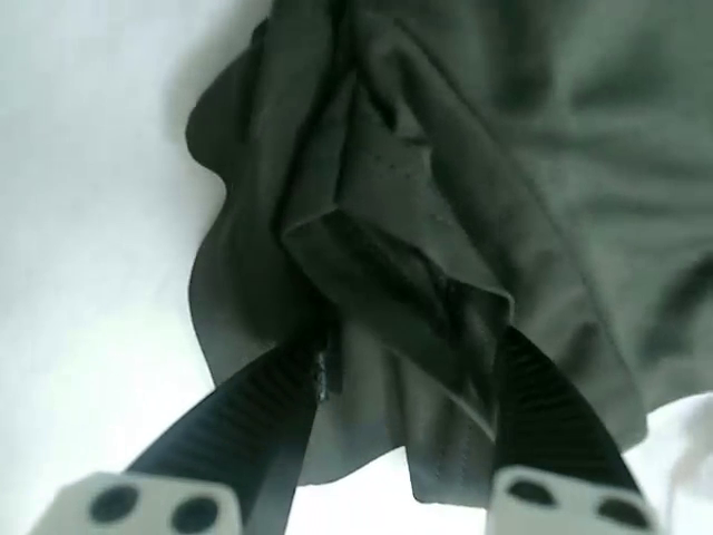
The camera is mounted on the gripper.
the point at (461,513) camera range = 166 mm
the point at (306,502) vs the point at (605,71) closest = The point at (605,71)
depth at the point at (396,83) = 113 mm
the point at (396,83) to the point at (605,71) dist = 50 mm
